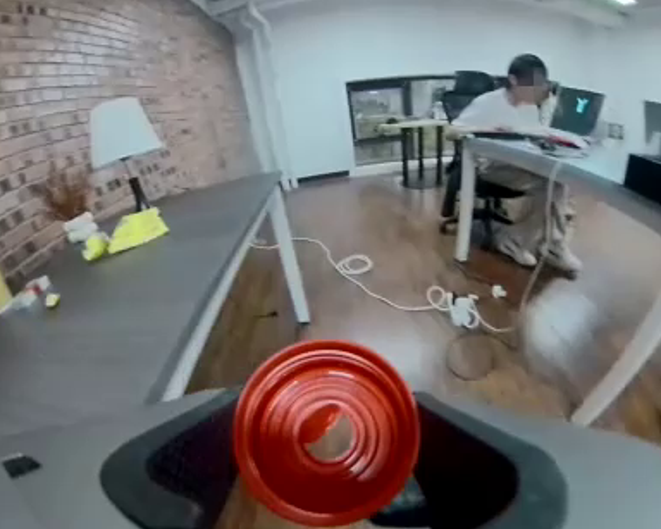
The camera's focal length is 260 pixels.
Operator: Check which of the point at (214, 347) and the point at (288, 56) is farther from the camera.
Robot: The point at (288, 56)
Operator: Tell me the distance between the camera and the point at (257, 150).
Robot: 3.40 meters
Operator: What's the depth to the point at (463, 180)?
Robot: 1.24 meters
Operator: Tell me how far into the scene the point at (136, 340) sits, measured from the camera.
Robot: 0.23 meters
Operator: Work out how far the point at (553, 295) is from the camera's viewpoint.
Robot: 1.11 meters
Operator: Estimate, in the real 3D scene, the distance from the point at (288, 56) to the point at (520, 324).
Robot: 3.63 meters
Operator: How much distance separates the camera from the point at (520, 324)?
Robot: 1.01 meters
